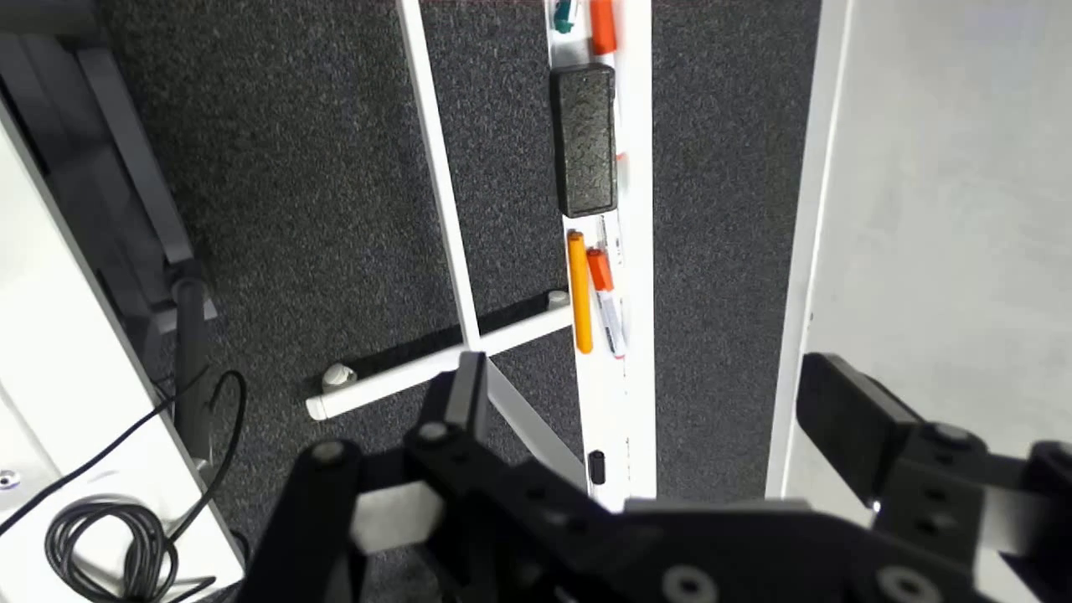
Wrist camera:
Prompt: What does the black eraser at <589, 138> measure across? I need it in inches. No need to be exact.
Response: ~2 inches.

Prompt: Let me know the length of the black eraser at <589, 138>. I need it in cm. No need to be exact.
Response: ~13 centimetres.

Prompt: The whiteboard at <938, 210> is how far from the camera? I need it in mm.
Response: ~307 millimetres.

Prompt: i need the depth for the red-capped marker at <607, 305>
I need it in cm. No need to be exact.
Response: ~61 centimetres.

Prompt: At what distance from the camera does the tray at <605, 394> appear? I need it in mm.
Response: ~674 millimetres.

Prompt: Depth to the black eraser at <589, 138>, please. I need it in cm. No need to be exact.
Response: ~49 centimetres.

